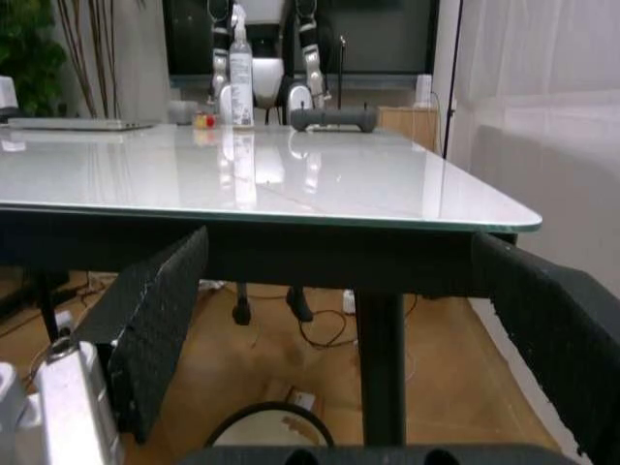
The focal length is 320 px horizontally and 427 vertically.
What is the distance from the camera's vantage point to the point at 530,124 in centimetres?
111.0

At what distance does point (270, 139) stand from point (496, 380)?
1.23m

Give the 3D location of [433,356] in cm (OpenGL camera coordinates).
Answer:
(56.5, -42.3, -138.6)

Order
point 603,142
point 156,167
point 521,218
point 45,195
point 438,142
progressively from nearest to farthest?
point 521,218
point 45,195
point 156,167
point 603,142
point 438,142

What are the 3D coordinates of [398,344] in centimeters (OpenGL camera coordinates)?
(9.2, -8.6, -31.2)

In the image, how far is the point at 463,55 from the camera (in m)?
1.76

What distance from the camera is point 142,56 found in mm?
2578

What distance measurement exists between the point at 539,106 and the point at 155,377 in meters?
1.33

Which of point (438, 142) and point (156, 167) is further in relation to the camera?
point (438, 142)

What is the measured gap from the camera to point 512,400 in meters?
1.18

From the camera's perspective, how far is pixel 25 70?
2.35 meters

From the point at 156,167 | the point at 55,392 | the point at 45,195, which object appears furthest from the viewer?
the point at 156,167

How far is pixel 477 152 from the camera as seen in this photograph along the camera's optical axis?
1.57 meters

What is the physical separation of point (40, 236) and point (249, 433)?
0.44 meters

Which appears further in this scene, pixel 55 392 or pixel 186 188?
pixel 186 188

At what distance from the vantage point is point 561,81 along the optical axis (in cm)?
94.7

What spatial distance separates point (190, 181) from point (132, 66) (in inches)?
112.51

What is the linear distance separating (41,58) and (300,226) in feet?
10.24

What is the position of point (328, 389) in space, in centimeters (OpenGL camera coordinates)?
(8.9, -47.8, -124.8)

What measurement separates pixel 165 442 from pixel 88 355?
3.909ft

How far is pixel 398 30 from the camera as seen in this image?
212.9 cm

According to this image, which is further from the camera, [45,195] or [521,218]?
[45,195]

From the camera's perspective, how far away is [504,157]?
1293 mm
